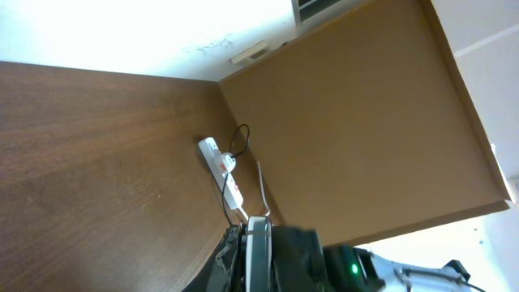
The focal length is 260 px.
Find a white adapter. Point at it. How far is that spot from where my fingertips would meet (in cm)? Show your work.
Where the fingertips would meet: at (257, 239), depth ~ 9.5 cm
White adapter: at (220, 161), depth ~ 68.2 cm
Ahead = object depth - fingertip depth = 68.2 - 9.5 = 58.7 cm
Right of the fingertips ~ -10.0 cm
Down from the fingertips ~ 0.5 cm
Straight-line distance = sqrt(ahead**2 + right**2 + down**2) = sqrt(58.7**2 + (-10.0)**2 + 0.5**2) = 59.5 cm
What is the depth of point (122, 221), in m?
0.386
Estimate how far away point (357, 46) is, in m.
0.937
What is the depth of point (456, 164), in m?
0.939
